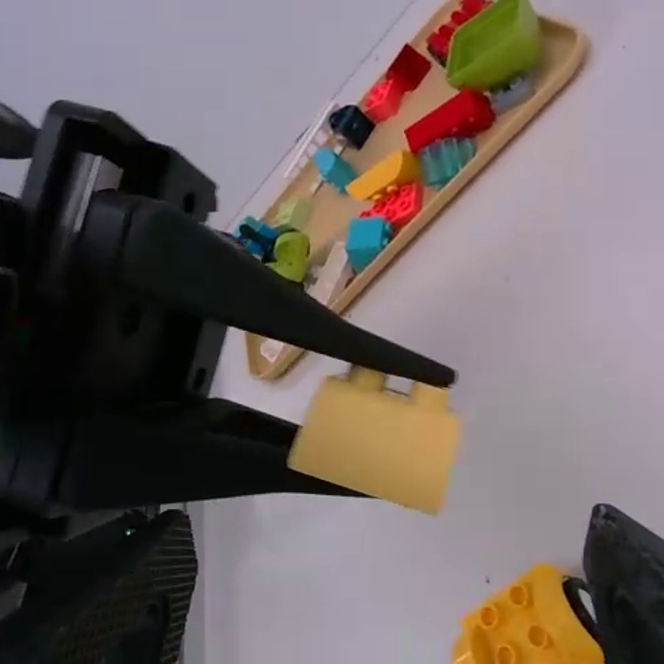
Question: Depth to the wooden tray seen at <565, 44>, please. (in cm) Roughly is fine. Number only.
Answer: 39

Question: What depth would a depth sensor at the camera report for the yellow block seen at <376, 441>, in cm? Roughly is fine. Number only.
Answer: 11

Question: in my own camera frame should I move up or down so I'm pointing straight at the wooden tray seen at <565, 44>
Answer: up

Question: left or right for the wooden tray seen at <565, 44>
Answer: right

